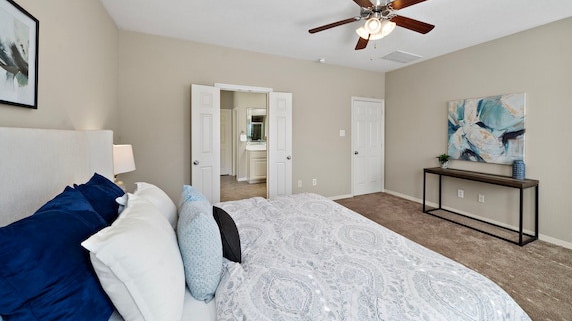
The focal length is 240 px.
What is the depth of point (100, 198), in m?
1.265
